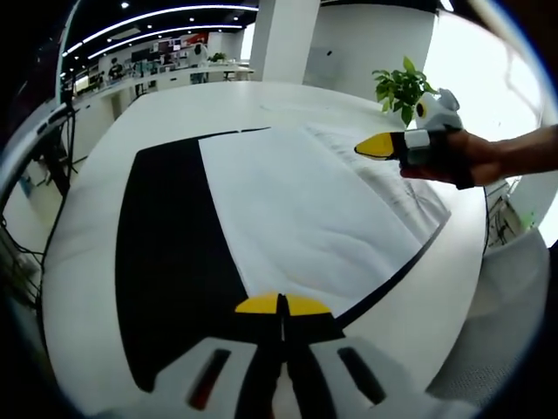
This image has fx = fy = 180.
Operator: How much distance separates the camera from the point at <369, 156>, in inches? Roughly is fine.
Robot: roughly 8 in
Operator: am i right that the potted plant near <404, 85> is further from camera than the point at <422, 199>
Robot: yes
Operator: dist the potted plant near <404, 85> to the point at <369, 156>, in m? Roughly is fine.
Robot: roughly 0.80 m
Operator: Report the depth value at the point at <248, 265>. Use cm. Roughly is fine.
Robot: roughly 13 cm
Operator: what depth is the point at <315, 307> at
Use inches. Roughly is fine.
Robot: roughly 4 in
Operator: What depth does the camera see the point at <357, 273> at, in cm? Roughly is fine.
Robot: roughly 14 cm
